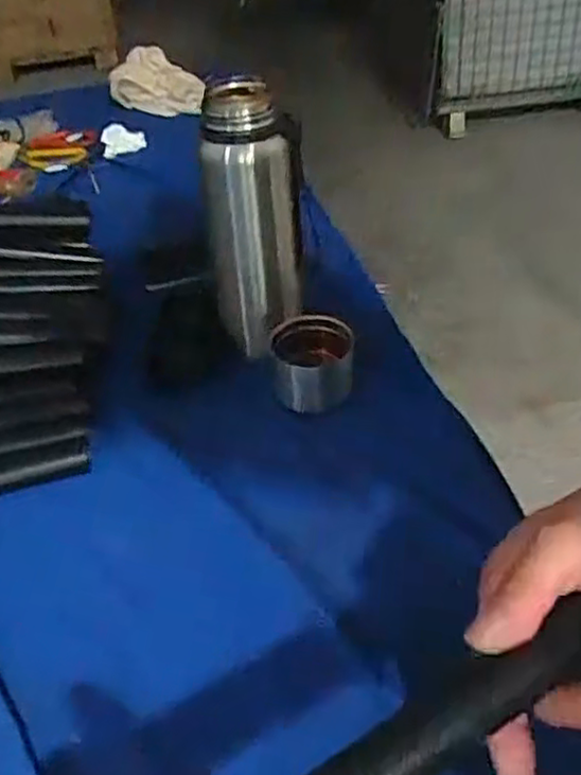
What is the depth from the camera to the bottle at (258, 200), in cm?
56.1
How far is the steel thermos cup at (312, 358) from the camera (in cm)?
55.5
